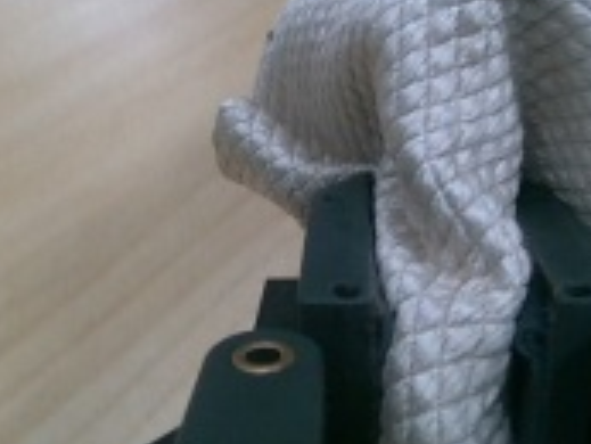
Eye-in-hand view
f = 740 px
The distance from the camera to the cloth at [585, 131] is 9 cm.
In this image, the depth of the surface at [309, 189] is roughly 11 cm.
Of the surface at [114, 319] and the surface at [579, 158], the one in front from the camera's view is the surface at [579, 158].
